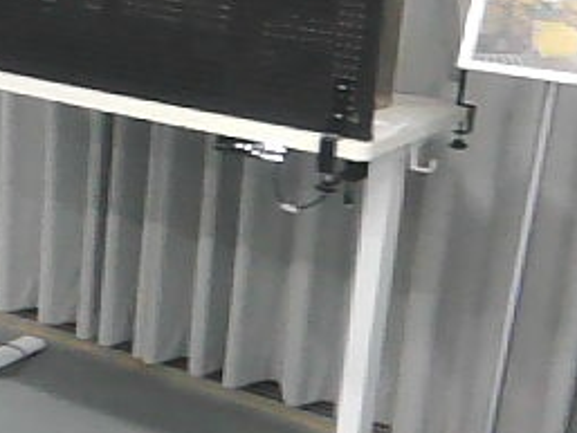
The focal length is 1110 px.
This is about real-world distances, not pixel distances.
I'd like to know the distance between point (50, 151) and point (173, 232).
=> 1.3 ft
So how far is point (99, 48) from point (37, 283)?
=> 4.0 ft
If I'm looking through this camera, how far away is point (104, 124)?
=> 8.8 ft
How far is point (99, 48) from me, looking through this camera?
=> 6.2 ft
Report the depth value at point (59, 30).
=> 6.3 ft
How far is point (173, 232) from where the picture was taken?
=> 8.8 ft
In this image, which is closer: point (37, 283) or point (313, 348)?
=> Point (313, 348)
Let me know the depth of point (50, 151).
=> 9.2 ft
